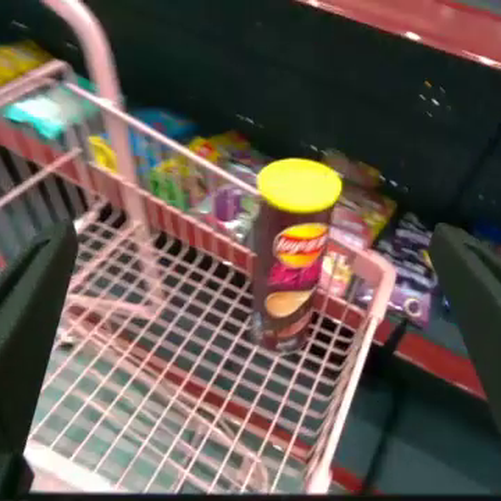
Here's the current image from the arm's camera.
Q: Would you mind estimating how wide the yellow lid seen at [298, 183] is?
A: About 7.0 cm across.
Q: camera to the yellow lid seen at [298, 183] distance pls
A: The camera is 38.3 cm from the yellow lid seen at [298, 183].
